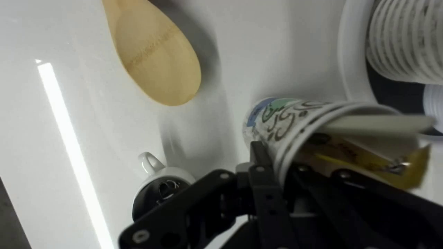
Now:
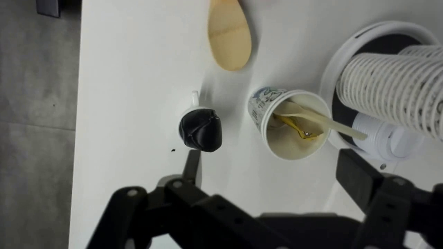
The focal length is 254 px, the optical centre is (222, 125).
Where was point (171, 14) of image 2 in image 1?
[75, 60]
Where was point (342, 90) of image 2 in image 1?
[379, 60]
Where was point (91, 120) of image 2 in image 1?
[42, 232]
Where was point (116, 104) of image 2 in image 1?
[62, 202]
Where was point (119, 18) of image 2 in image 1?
[14, 94]
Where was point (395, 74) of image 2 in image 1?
out of view
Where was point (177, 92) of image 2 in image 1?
[133, 158]
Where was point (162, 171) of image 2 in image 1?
out of view
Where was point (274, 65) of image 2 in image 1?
[254, 66]
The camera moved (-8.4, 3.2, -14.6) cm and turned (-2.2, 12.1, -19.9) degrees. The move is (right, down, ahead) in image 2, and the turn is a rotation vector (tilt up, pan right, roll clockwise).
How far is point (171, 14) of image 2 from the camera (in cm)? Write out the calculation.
Same point in image 1: (75, 60)
Lens distortion: small
With the camera's turn undone = (75, 60) rotated by (2.2, -12.1, 19.9) degrees = (31, -26)
Shift in x = 31 - 171 = -140 px
Pixels from centre = 31 - 222 = -191 px
Depth = (focal length * move right - pixels from centre * move ahead) / shift = (254 * (-8.4) - (-191) * (-14.6)) / (-140) = (-2133.6 - 2788.6) / (-140) = -4922.2 / (-140) = 35.2 cm
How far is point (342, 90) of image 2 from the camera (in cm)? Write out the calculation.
Same point in image 1: (379, 60)
Lens distortion: small
With the camera's turn undone = (379, 60) rotated by (2.2, -12.1, 19.9) degrees = (327, 100)
Shift in x = 327 - 342 = -15 px
Pixels from centre = 327 - 222 = 105 px
Depth = (focal length * move right - pixels from centre * move ahead) / shift = (254 * (-8.4) - 105 * (-14.6)) / (-15) = (-2133.6 - (-1533)) / (-15) = -600.6 / (-15) = 40.0 cm
